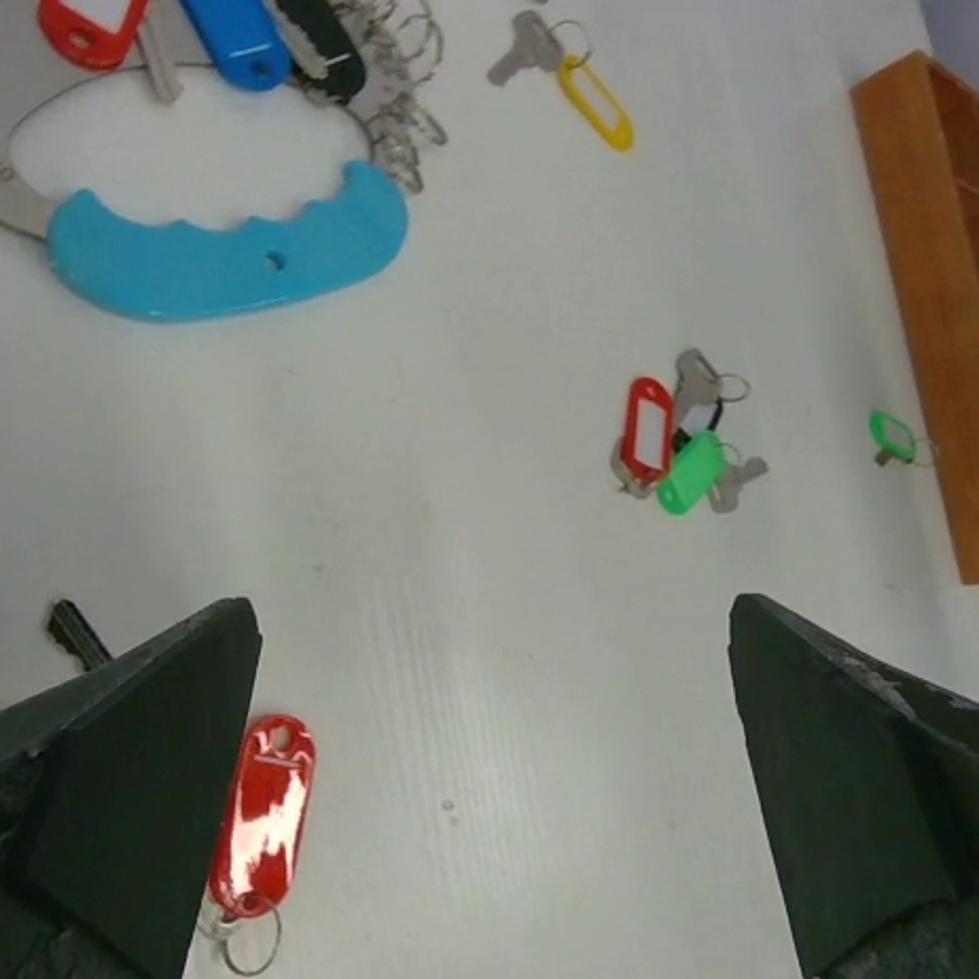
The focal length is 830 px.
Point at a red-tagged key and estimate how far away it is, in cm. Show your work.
Pixel: (270, 789)
Endpoints: (242, 917), (288, 717)
Span in pixels = sqrt((288 - 242)^2 + (917 - 717)^2) = 205 px
Real span ≈ 4.8 cm
Distance from the camera = focal length * real span / span in pixels = 830 * 4.8 / 205 = 19.4 cm
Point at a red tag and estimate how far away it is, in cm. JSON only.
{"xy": [647, 443], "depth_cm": 33.6}
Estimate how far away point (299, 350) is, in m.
0.245
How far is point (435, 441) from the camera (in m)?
0.272
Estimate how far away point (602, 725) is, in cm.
29.6
